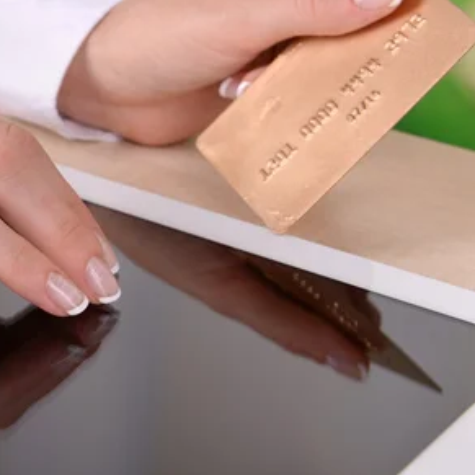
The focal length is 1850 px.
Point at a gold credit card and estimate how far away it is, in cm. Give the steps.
Location: (332, 103)
Opposite edges: (234, 185), (452, 5)
Size in the image = sqrt((452 - 234)**2 + (185 - 5)**2) = 283 px
True size ~ 8.2 cm
Depth = focal length * true size / size in the image = 1850 * 8.2 / 283 = 53.6 cm
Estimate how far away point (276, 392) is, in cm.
48.2
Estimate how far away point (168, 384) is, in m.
0.487
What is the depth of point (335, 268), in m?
0.538
